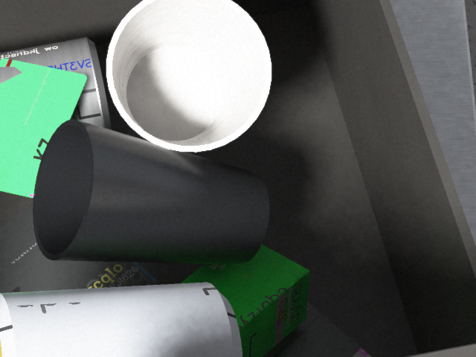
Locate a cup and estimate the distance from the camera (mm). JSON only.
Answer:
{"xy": [143, 202], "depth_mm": 797}

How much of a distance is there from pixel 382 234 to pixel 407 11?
0.174m

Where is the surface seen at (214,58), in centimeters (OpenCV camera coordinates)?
(-1.3, -6.8, 90.4)

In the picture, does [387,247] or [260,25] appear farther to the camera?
[260,25]

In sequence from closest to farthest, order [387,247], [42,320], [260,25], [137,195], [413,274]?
[42,320], [137,195], [413,274], [387,247], [260,25]

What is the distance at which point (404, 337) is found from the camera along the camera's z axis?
908mm

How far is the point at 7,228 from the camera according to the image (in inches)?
36.79

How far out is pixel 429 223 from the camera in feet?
2.658

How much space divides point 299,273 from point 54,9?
0.243 meters

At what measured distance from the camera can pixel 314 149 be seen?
3.204 feet

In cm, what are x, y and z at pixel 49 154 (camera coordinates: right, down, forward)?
(-9.9, -1.3, 83.6)

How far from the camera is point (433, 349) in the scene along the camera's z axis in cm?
85.8

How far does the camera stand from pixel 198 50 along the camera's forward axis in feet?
2.983

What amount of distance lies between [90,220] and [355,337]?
0.200 metres

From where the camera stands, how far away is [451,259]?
30.66 inches

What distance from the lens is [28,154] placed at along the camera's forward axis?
890 millimetres

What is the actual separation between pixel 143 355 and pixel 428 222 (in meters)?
0.190

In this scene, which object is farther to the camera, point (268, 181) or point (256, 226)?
point (268, 181)
